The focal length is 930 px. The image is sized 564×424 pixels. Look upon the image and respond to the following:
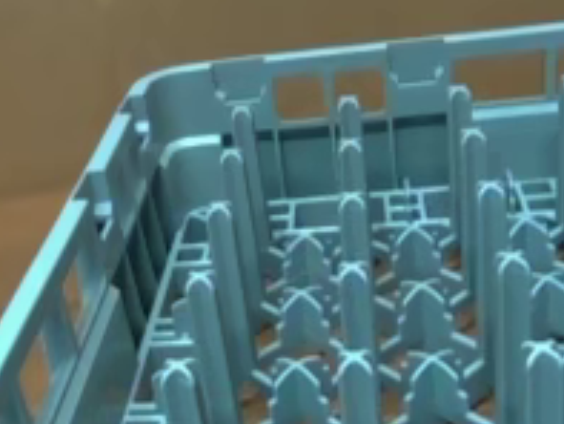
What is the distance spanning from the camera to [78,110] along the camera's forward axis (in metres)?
0.61

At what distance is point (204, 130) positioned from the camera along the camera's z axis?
51.3 cm

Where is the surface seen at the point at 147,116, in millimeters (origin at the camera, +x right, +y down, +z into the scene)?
(-70, -50, 478)

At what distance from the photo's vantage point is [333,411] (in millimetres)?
386

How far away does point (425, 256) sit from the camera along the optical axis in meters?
0.46

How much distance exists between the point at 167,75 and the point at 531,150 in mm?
197

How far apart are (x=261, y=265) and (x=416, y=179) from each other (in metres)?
0.10

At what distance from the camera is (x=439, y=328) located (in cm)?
41.2

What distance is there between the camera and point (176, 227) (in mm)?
492

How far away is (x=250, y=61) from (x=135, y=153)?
0.303 ft

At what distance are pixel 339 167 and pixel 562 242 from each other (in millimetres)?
120

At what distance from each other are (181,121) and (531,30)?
0.617 ft

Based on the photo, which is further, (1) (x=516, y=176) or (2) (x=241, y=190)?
(1) (x=516, y=176)

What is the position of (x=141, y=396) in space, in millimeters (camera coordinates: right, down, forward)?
(-60, 78, 390)

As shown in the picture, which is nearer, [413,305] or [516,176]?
[413,305]

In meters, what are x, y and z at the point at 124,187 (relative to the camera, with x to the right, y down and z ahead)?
(-0.073, -0.011, 0.423)

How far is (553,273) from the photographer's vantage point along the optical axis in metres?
0.46

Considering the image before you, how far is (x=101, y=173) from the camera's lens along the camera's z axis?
391mm

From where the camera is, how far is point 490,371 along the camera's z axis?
393 millimetres

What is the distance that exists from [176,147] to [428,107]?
13.6 centimetres
